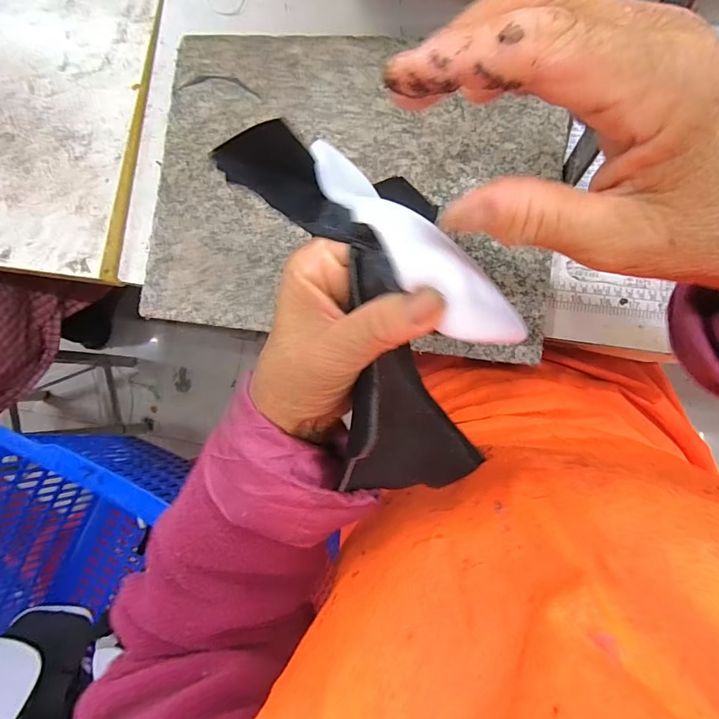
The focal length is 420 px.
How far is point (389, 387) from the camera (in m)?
0.15
